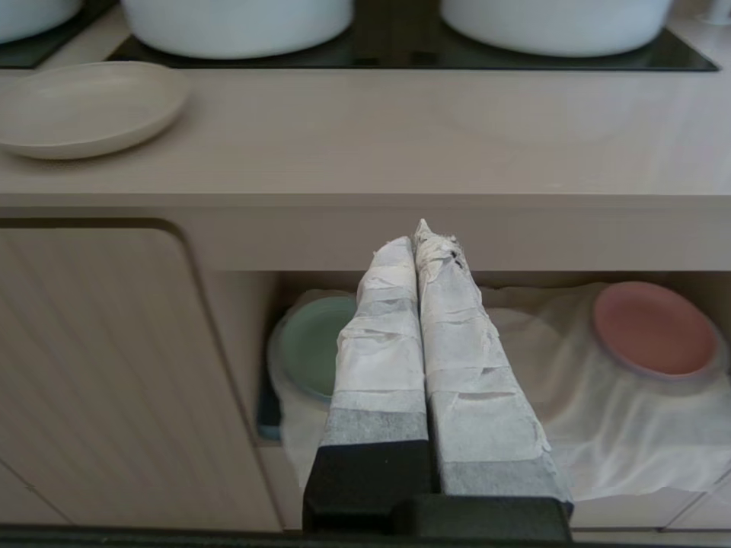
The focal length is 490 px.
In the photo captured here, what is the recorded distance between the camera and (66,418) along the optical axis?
679 mm

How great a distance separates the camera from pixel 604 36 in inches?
23.93

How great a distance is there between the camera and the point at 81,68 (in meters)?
0.56

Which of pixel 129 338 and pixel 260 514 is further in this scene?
pixel 260 514

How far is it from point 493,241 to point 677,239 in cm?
17.7

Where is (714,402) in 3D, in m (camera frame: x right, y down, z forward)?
(0.550, 0.202, 0.758)

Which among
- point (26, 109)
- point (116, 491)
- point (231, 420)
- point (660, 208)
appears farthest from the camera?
point (116, 491)

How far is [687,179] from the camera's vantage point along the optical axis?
0.44 meters

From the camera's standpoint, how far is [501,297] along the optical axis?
90.7 cm

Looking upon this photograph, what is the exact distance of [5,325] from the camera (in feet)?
1.77

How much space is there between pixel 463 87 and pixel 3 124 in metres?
0.48

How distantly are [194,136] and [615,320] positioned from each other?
2.355 feet

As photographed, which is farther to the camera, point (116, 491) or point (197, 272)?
point (116, 491)

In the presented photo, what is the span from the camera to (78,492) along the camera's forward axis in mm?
850

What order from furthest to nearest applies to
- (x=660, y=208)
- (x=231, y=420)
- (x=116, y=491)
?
(x=116, y=491)
(x=231, y=420)
(x=660, y=208)

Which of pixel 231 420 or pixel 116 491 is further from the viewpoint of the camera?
pixel 116 491

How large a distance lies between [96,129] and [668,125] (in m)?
0.59

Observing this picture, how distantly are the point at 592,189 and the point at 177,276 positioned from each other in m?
0.40

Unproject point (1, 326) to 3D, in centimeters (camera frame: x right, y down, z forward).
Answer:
(-39.7, 5.8, 54.2)

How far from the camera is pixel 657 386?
765mm

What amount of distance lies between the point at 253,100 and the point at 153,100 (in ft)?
0.35

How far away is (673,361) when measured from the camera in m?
0.79

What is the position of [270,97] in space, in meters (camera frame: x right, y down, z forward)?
(-0.106, -0.198, 0.554)
